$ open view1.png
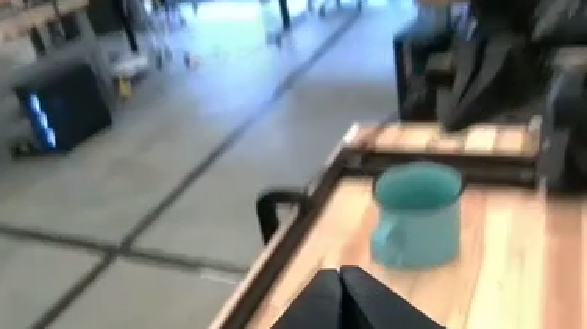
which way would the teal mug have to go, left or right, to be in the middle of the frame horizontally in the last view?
Left
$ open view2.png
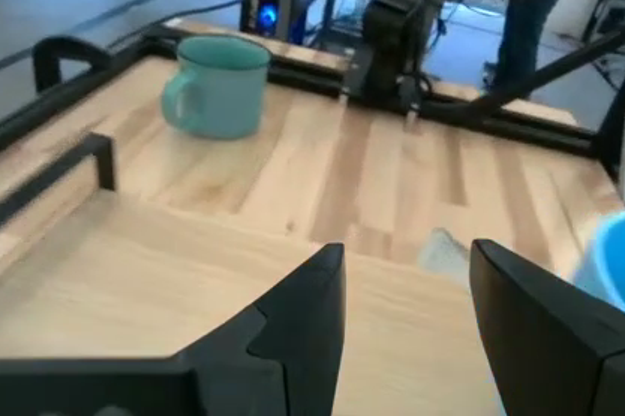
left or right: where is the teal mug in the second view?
Left
